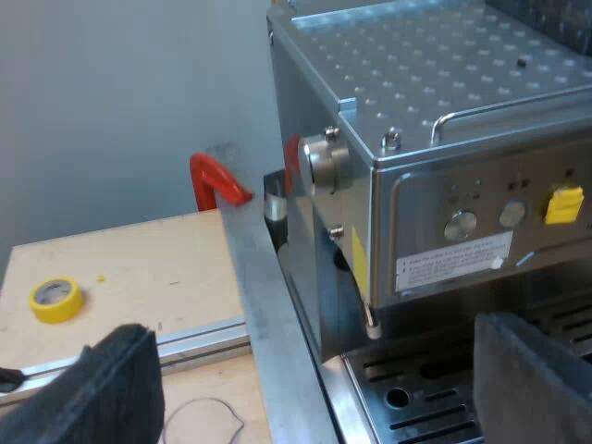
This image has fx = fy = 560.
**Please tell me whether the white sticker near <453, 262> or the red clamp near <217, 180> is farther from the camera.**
The red clamp.

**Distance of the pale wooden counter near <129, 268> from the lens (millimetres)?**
Approx. 701mm.

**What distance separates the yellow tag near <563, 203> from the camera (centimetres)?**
Approx. 28.5cm.

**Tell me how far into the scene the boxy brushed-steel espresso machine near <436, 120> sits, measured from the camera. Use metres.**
Approx. 0.264m.

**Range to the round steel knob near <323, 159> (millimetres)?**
Approx. 313mm.

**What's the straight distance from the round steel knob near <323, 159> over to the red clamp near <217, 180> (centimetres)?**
Approx. 42.9cm.

